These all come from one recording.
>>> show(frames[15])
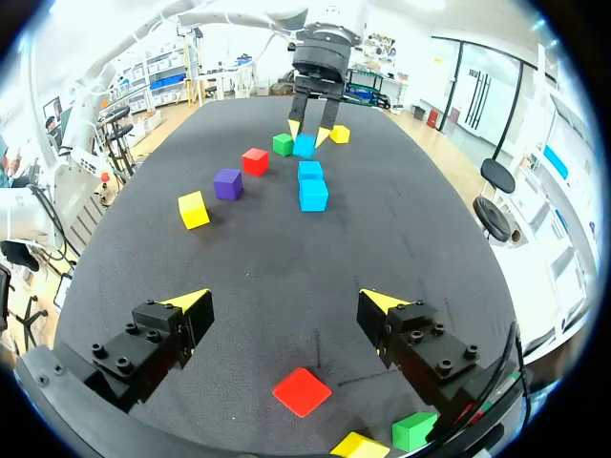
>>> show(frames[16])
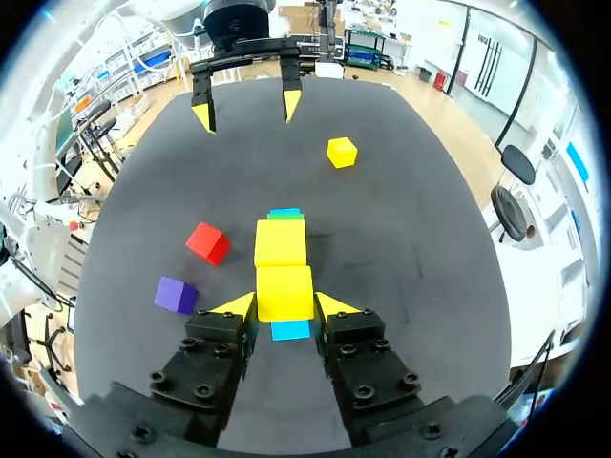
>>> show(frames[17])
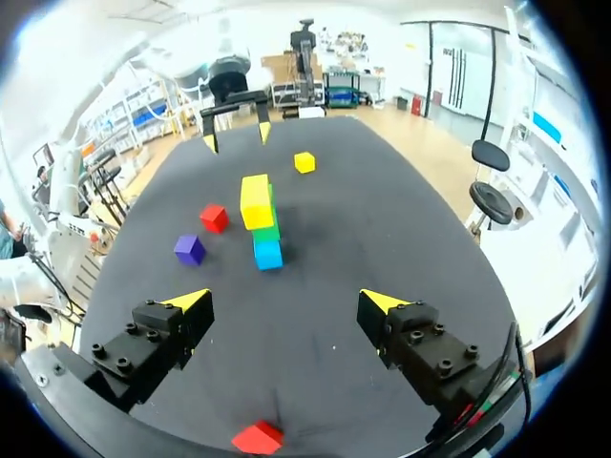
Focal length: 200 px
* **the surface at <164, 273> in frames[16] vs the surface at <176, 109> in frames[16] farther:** the surface at <176, 109> in frames[16]
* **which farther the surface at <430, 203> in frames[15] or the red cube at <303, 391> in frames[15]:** the surface at <430, 203> in frames[15]
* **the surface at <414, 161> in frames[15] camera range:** 384 millimetres
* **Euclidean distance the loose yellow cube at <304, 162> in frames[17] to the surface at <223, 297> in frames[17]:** 282 millimetres
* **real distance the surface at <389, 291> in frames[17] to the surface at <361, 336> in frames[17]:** 65 millimetres
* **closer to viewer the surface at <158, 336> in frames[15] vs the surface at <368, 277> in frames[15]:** the surface at <158, 336> in frames[15]
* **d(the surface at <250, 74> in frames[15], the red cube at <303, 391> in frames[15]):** 4069 millimetres
